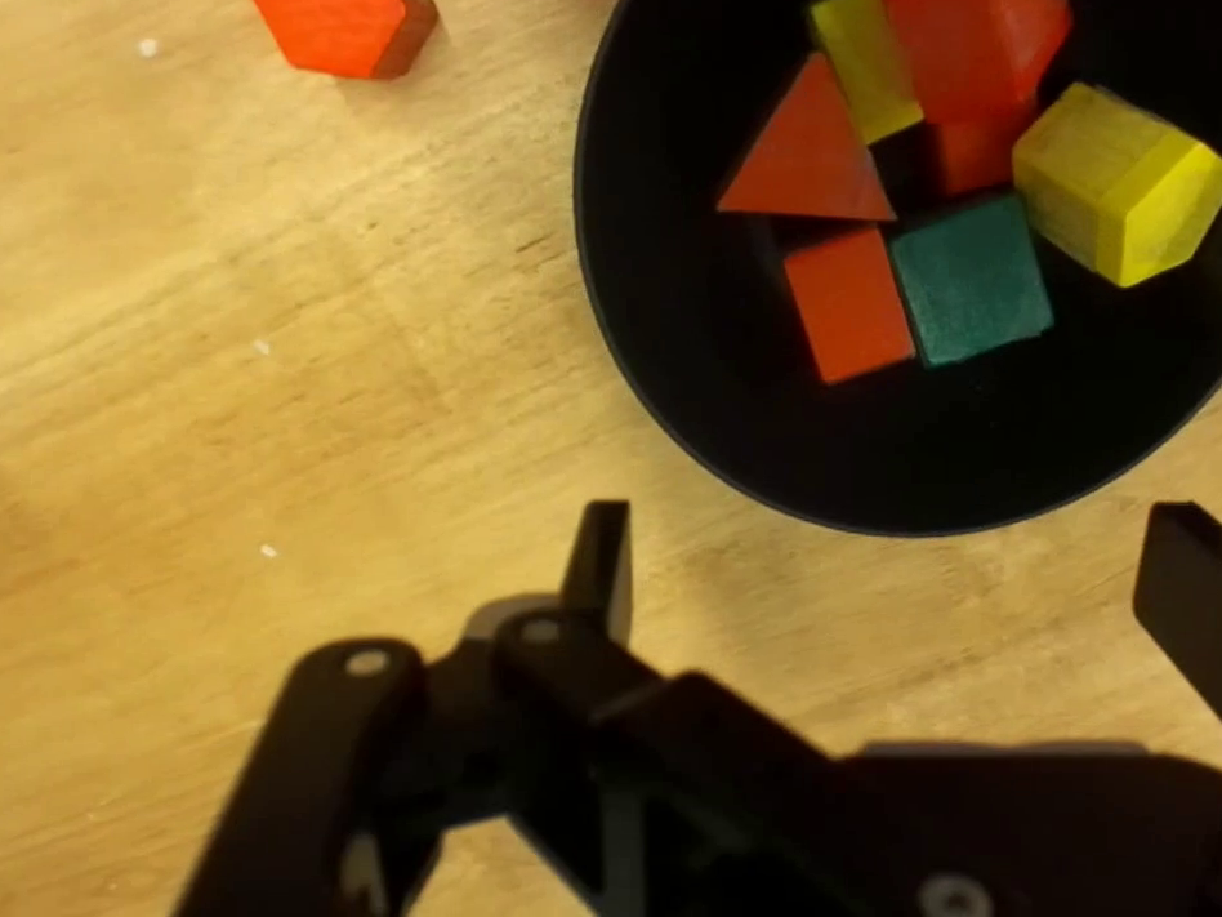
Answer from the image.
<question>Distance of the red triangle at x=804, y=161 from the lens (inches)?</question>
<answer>9.4 in</answer>
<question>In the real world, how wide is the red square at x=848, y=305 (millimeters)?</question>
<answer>27 mm</answer>
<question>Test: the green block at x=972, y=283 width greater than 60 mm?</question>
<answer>nope</answer>
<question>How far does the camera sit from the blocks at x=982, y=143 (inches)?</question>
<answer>10.2 in</answer>
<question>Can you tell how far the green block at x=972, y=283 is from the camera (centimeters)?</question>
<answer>26.4 cm</answer>
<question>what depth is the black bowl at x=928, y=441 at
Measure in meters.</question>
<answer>0.281 m</answer>
